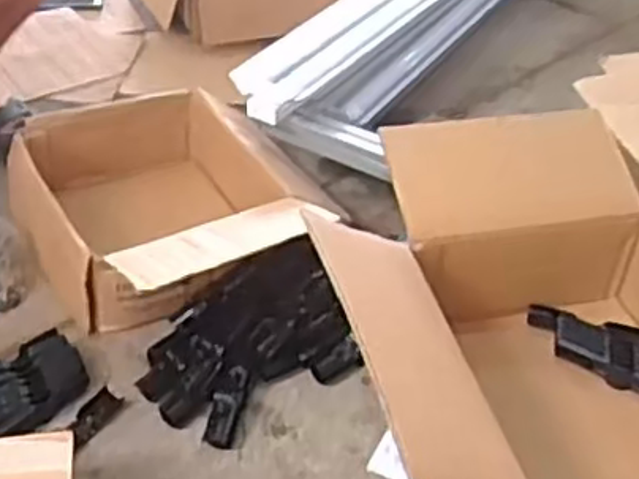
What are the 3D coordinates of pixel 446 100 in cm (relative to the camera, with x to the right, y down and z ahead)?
(22.1, -25.0, 172.1)

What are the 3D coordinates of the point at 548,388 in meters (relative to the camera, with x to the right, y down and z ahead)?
(0.229, 0.148, 1.036)

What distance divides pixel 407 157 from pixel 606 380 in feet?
0.98

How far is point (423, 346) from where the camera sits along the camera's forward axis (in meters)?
0.83

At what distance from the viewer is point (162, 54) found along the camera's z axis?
70.03 inches

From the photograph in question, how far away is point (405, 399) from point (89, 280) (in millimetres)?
556

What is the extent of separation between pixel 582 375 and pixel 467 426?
285 mm

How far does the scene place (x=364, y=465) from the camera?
111.0 centimetres

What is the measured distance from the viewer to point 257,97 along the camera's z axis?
1.35 metres

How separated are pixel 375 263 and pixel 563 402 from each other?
0.905 feet

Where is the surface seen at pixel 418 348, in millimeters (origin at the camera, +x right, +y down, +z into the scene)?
(78, 87, 821)

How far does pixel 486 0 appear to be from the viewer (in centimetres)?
180.7

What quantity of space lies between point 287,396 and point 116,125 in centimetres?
51.0

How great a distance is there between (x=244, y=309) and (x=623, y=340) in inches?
17.18

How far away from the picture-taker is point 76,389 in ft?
3.75

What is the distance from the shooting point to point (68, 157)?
1.39 metres

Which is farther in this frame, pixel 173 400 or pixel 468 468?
pixel 173 400

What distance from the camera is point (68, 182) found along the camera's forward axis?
1417 mm

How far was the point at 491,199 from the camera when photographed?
3.387ft
